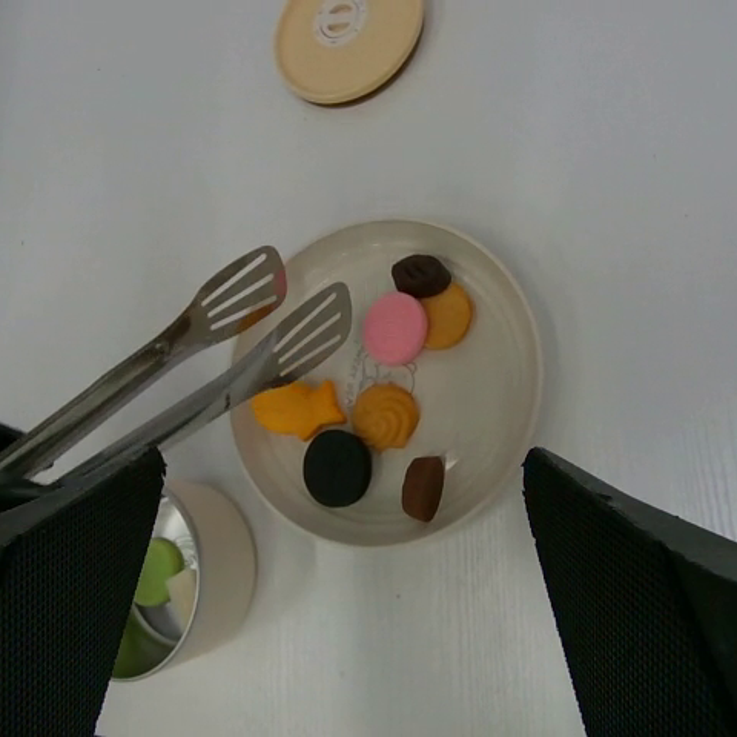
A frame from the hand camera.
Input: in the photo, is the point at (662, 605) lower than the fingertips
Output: Yes.
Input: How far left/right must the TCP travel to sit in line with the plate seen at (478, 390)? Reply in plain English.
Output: The left/right displacement of the plate seen at (478, 390) relative to the tool tip is 7.6 cm right.
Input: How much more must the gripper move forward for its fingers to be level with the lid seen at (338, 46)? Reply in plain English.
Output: For the fingertips to be even with the lid seen at (338, 46), the arm must advance 37.1 cm.
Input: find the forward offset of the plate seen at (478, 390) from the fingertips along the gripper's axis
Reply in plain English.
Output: The gripper's remaining advance to be level with the plate seen at (478, 390) is 13.5 cm.
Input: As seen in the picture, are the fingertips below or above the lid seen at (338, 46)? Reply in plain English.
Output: In the picture, the fingertips are below the lid seen at (338, 46).
